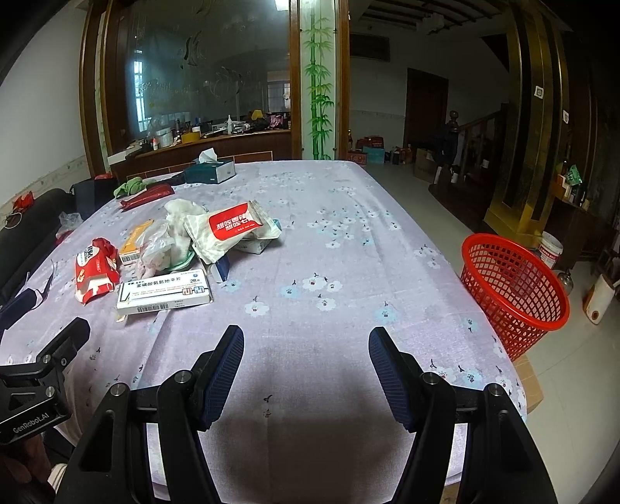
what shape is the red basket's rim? the rim is round.
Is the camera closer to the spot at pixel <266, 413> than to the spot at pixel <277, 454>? nope
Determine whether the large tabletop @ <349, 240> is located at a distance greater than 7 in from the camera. yep
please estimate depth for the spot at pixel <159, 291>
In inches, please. Somewhere near 9.0 in.
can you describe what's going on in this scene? a gripper is reaching toward a big table covered with a pale cloth with a floral print. a pile of packets, bags and a flat box sits on the left side, with a tissue box further back. behind it there's a large mirror or glass panel in a wooden frame, and a staircase off to the right.
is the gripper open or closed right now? it's open
